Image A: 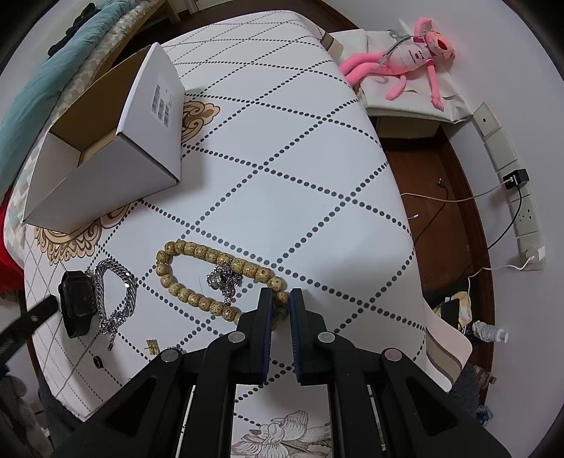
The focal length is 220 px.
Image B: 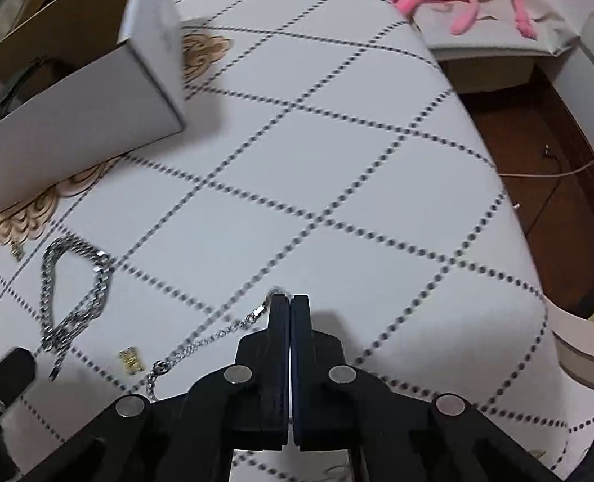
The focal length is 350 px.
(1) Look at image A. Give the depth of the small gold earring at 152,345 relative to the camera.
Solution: Somewhere near 13 cm.
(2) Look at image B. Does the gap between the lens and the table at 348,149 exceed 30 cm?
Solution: no
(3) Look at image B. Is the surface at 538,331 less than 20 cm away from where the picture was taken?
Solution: yes
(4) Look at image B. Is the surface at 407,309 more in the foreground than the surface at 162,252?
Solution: yes
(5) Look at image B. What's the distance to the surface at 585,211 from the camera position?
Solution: About 53 cm.
